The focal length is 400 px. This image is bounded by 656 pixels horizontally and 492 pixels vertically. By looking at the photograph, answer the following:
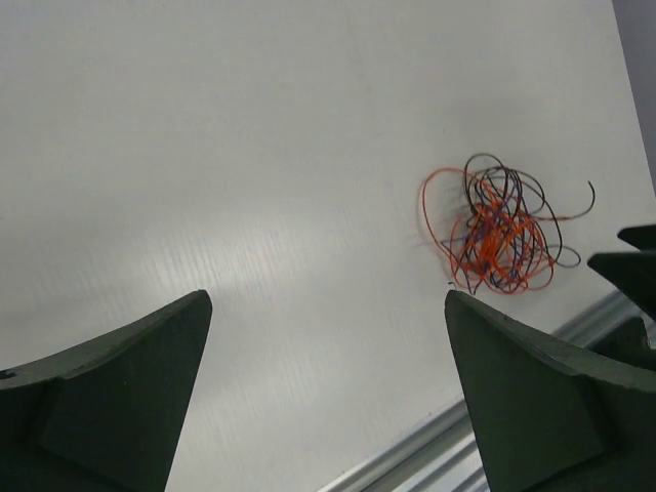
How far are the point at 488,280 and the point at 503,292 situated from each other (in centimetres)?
3.0

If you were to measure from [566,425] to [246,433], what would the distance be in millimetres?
264

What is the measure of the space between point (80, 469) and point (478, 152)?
1.439ft

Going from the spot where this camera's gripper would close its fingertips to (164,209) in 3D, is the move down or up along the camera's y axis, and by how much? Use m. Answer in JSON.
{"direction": "up", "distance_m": 0.047}

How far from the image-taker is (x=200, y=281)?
28.4 cm

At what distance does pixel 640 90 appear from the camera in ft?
2.115

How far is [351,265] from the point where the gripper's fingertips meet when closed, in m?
0.197

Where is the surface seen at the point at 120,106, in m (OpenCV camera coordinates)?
(-0.140, -0.098, 0.266)

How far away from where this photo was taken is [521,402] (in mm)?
91

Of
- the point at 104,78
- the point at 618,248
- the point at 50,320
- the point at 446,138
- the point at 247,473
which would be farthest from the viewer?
the point at 618,248

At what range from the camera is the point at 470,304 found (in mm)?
125

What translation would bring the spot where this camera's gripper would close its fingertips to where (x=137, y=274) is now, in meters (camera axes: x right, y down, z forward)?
(-0.126, -0.003, 0.115)

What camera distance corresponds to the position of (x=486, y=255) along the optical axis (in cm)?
41.1

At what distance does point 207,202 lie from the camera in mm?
290

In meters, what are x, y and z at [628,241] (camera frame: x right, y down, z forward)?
(0.294, -0.011, 0.391)

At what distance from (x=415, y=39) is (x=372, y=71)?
0.232 ft

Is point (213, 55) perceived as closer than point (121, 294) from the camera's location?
No

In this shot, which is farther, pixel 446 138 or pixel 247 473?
pixel 446 138

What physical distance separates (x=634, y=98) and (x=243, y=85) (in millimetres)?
666

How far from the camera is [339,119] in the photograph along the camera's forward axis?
13.73 inches

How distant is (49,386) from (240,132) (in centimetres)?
26.5

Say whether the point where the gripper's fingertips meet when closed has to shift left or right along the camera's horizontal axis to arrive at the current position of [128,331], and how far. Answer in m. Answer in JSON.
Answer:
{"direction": "left", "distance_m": 0.050}

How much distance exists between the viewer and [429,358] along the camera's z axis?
1.256 ft

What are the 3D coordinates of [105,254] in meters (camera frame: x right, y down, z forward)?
(-0.145, 0.001, 0.256)

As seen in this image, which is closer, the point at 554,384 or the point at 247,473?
the point at 554,384

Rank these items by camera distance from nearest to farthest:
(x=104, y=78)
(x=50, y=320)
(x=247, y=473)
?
(x=50, y=320)
(x=104, y=78)
(x=247, y=473)

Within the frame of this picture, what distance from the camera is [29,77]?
0.795 feet
